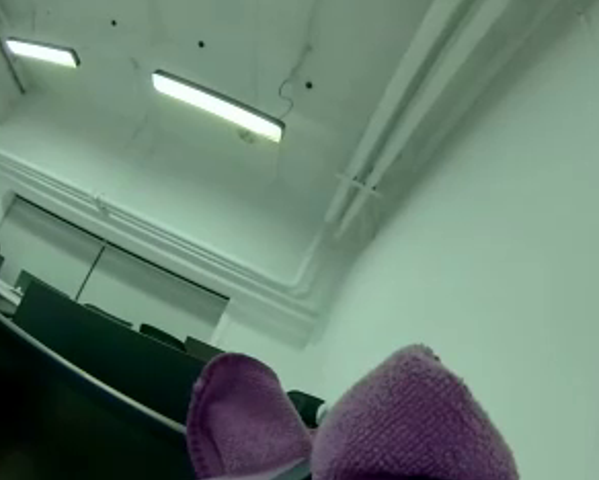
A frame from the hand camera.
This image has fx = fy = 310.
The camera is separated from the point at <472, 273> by 93.3 centimetres.
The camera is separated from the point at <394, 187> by 286.1 centimetres.
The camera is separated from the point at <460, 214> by 127.6 centimetres.
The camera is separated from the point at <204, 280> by 365.5 centimetres.
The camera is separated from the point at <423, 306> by 120.6 centimetres.
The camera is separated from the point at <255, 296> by 352.2 centimetres.
